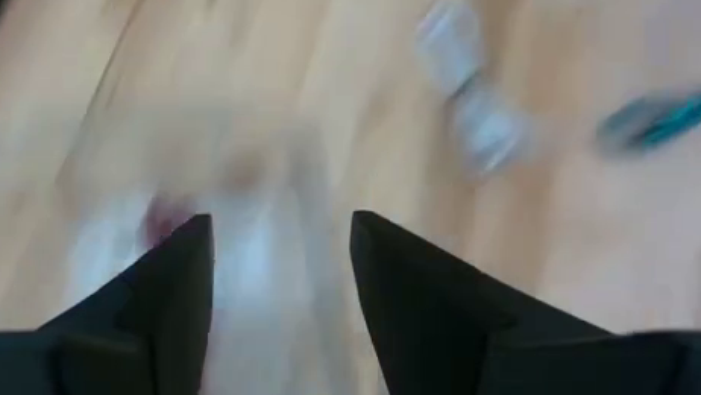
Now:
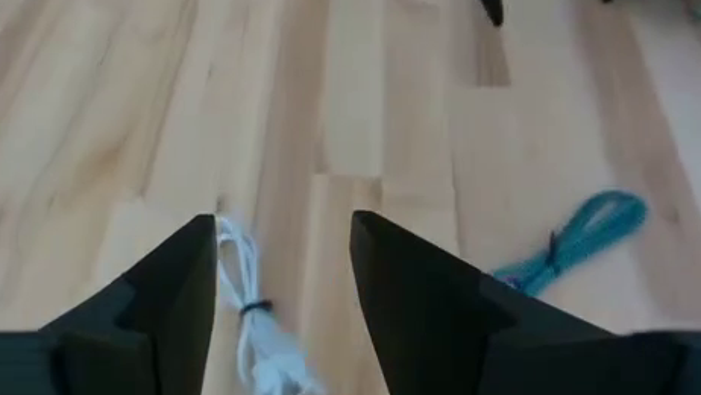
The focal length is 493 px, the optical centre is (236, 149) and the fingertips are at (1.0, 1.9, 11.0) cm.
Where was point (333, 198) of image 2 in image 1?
[536, 27]
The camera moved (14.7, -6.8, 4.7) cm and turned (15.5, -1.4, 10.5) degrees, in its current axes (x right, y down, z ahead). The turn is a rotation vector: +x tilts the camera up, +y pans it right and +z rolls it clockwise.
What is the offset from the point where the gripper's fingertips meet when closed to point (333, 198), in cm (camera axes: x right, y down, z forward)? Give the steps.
Same point in image 1: (536, 27)
Lens distortion: small
With the camera's turn undone = (536, 27) rotated by (-15.5, 1.4, -10.5) degrees = (525, 110)
Disparity in x = 525 − 333 = 192 px
Pixels from centre = 525 − 236 = 289 px
Depth = (focal length × move right − pixels from centre × move ahead) / disparity = (493 × 14.7 − 289 × 4.7) / 192 = (7247.1 − 1358.3) / 192 = 5888.8 / 192 = 30.7 cm
Right of the camera = (x − centre x) × depth / focal length = (333 − 236) × 30.7 / 493 = 6.0 cm
Down from the camera = (y − centre y) × depth / focal length = (198 − 149) × 30.7 / 493 = 3.1 cm
From the fingertips = (right, down, depth) − fingertips = (6.0, 3.1, 30.7) − (1.0, 1.9, 11.0) = (5.0, 1.2, 19.7) cm
Is that point where the fingertips would close? no
